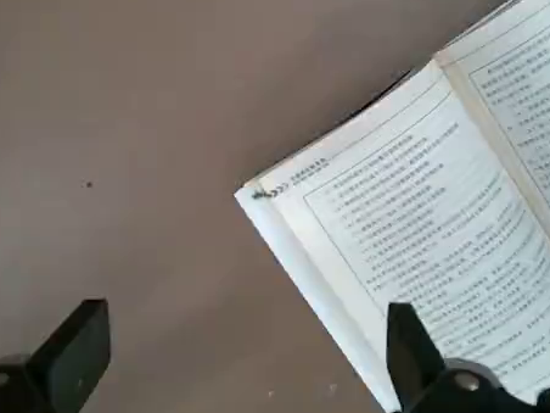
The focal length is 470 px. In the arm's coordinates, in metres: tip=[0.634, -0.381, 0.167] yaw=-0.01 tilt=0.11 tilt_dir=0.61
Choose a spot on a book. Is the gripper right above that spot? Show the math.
Book: at (467, 222)
Spot straight below the gripper: (244, 214)
Error right in the picture ≈ 0.140 m
Error up in the picture ≈ -0.001 m
Picture right, in the arm's axes = (cos(yaw), sin(yaw)) = (cos(-0.01), sin(-0.01)) = (1.000, -0.010)
Picture up, in the arm's axes = (-sin(yaw), cos(yaw)) = (0.010, 1.000)
Move = error right × picture right + error up × picture up = 0.140 × (1.000, -0.010) + (-0.001) × (0.010, 1.000) = (0.140, -0.002) m
Goal = tip + move = (0.634, -0.381) + (0.140, -0.002) = (0.774, -0.383) m
Length of the move = √(0.140² + (-0.002)²) = 0.140 m
Lined up (within 0.02 m)? 0.140 ≥ 0.02, so no
